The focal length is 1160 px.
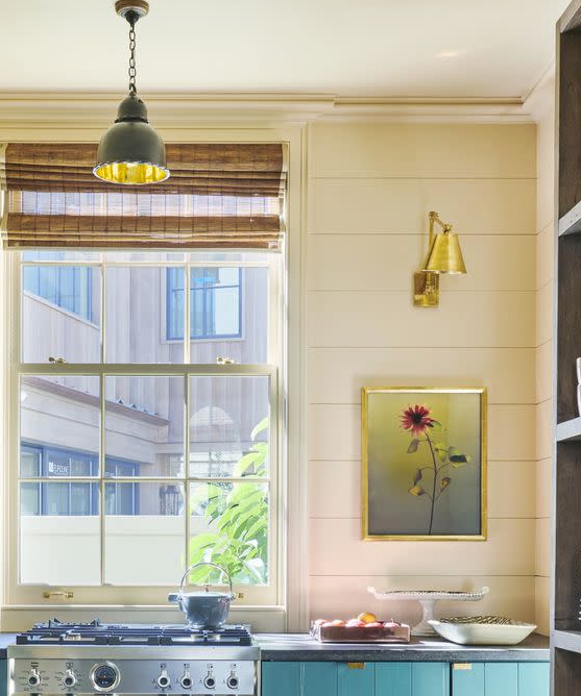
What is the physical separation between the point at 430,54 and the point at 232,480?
5.33ft

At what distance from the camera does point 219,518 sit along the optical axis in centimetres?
424

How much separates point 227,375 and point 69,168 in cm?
96

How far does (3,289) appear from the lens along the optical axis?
168 inches

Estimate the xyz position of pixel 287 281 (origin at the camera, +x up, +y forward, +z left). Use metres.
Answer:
(0.24, 4.33, 0.02)

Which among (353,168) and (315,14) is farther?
(353,168)

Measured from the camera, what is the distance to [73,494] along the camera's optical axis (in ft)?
13.8

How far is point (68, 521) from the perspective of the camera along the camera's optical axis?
4190 mm

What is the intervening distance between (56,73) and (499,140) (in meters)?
1.64

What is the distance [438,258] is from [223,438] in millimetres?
1003

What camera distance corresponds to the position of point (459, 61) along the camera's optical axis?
415 cm

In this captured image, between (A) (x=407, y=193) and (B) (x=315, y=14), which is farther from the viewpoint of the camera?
(A) (x=407, y=193)

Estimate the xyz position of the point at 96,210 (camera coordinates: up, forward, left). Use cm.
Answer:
(50, 431, 72)

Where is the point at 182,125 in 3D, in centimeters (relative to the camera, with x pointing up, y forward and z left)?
(82, 442, 41)

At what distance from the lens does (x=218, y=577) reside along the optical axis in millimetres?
4188

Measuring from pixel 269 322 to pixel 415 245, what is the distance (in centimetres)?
60

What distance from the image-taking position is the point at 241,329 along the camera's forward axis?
14.4 ft

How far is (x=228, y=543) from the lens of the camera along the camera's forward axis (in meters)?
4.23

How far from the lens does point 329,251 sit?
14.3 ft

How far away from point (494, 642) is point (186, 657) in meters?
1.01
